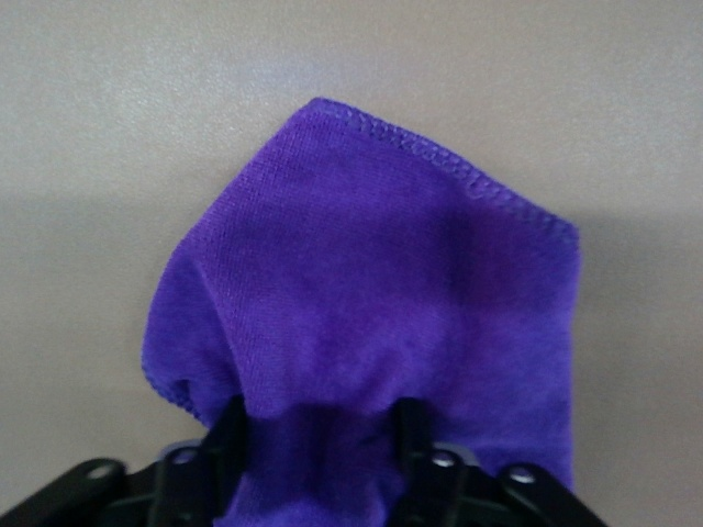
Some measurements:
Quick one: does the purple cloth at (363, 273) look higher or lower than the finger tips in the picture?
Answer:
higher
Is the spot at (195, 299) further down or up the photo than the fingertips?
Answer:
up
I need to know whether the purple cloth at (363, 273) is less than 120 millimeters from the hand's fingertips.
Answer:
yes
